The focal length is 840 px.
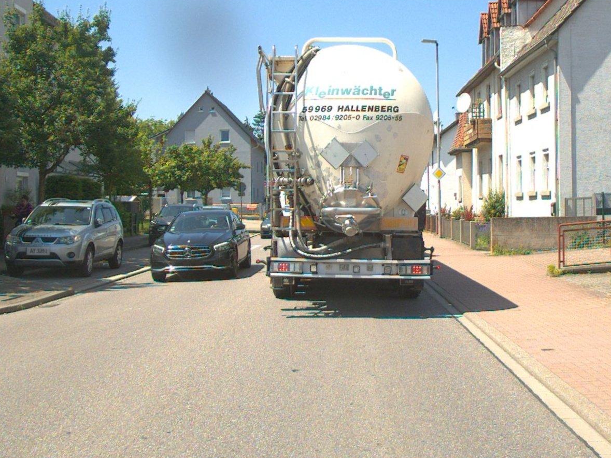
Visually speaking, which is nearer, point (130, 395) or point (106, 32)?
point (130, 395)

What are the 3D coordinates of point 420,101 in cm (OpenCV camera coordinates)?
(162, -171, 1169)

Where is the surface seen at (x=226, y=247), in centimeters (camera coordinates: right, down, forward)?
(-177, 41, 1894)

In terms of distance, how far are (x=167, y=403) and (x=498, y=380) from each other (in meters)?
2.91

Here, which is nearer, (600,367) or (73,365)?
(600,367)

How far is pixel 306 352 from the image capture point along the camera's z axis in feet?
29.1

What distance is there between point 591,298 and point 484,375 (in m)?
6.11

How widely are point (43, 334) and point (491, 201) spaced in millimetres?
28283

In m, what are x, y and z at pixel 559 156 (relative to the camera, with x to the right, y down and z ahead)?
(8.44, -2.29, 27.37)

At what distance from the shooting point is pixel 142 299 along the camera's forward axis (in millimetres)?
14829

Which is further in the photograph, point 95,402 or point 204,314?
point 204,314

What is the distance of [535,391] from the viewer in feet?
23.0

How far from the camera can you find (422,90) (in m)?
11.8

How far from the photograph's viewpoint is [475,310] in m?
12.2

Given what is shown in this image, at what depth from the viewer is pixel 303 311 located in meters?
12.5

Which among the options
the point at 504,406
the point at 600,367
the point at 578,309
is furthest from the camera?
the point at 578,309

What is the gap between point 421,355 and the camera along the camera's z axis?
28.5 ft

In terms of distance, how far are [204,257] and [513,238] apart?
32.2ft

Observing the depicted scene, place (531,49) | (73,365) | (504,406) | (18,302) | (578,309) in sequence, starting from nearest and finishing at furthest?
(504,406)
(73,365)
(578,309)
(18,302)
(531,49)

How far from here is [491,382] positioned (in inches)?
288

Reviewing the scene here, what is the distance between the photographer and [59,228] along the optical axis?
1912 cm

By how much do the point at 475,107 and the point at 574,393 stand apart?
3600 cm

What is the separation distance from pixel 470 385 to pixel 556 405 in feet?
3.30
